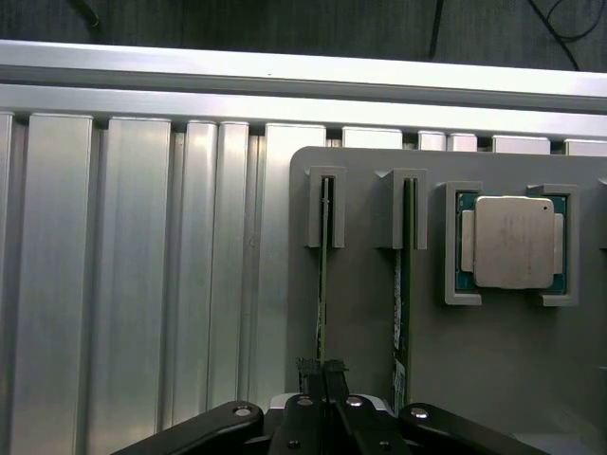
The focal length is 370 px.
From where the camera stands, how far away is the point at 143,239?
18.7 centimetres

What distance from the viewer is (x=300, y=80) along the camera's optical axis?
194mm

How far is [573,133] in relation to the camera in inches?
7.79

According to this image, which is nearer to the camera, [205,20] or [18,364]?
[18,364]

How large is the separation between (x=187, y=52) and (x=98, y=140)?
0.212ft

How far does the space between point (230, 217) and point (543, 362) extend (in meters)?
0.174

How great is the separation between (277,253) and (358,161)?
0.061 meters

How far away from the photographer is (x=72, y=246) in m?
0.185

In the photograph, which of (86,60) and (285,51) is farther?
(285,51)

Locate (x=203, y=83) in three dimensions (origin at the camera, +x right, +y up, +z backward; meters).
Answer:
(-0.052, 0.077, -0.194)

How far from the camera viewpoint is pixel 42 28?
102.0 centimetres

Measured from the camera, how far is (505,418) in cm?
18.4

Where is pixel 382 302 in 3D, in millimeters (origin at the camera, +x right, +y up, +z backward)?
(39, -35, -183)

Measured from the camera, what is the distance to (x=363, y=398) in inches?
4.46

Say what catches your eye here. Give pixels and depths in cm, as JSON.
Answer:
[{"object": "grey holder", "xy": [359, 314], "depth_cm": 18.2}, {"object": "ram", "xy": [323, 275], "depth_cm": 16.1}, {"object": "square silver processor", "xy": [512, 243], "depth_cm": 17.2}]

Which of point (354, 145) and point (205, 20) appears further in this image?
point (205, 20)

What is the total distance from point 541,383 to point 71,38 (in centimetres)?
128.4

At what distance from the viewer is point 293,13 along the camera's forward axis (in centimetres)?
105.0
